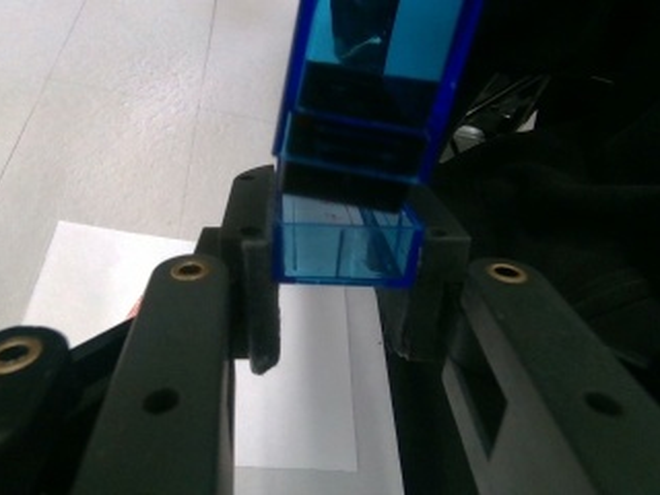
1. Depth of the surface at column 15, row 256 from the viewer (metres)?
0.193 m.
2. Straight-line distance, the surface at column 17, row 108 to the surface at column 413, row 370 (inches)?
10.3 in.
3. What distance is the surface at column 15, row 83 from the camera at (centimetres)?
24.8 cm.
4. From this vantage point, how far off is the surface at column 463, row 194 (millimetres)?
331 mm.
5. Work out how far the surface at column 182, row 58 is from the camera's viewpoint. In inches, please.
12.2 in.
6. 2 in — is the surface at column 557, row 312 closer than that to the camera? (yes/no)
No.
